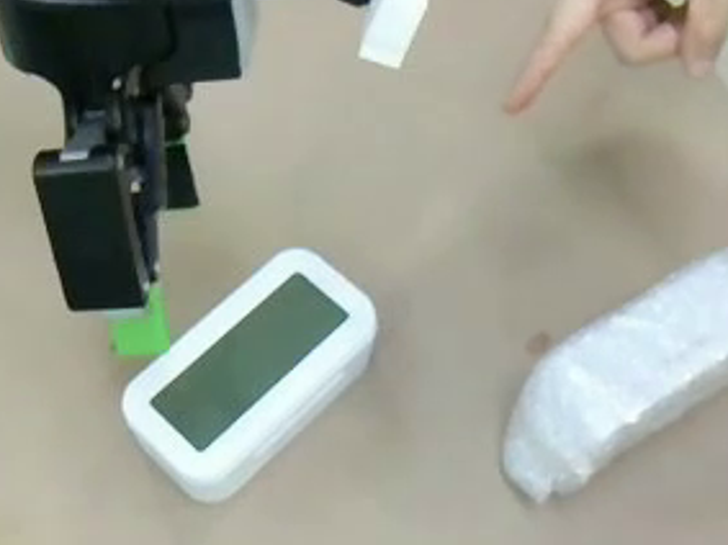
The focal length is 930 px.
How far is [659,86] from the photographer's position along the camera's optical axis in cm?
64.6

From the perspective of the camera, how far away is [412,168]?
594 mm

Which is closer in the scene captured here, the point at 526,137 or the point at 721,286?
the point at 721,286

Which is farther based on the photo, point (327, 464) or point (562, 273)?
point (562, 273)

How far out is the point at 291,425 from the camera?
0.476 m

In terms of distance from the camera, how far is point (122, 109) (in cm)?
30.4

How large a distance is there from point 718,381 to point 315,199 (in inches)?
10.41

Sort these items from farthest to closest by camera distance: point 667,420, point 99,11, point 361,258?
point 361,258
point 667,420
point 99,11

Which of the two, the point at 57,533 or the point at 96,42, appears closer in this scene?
the point at 96,42

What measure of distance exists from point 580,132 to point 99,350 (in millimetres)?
343

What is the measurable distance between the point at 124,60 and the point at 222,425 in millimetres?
217

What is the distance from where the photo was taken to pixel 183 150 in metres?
0.400

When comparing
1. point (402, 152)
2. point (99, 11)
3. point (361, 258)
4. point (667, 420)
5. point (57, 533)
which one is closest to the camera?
point (99, 11)

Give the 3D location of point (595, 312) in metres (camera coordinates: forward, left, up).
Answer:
(0.549, -0.139, -0.022)

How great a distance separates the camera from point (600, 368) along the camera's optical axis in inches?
17.53

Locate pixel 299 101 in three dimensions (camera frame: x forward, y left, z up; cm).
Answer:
(61.8, 4.2, 11.5)

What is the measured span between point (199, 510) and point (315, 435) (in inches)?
2.94

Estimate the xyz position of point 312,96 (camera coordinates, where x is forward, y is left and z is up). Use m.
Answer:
(0.621, 0.033, 0.119)

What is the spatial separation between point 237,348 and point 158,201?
0.164 meters

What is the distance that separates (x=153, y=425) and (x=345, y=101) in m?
0.271

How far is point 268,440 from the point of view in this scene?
46.0 centimetres

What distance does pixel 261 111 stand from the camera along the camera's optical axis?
612 mm

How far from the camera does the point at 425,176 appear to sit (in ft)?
1.942
